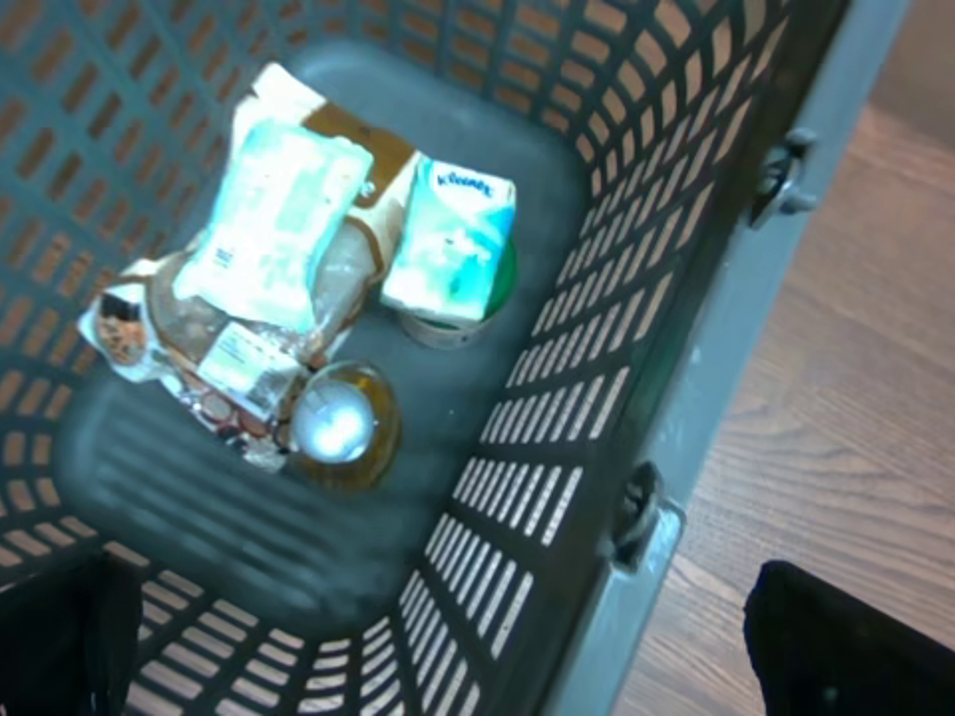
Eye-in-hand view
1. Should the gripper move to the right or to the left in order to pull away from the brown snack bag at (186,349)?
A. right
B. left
A
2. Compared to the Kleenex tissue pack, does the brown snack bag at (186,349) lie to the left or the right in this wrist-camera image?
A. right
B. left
B
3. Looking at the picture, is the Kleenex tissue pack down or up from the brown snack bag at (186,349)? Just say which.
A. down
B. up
B
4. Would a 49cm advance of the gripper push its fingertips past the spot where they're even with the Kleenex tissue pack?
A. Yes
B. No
A
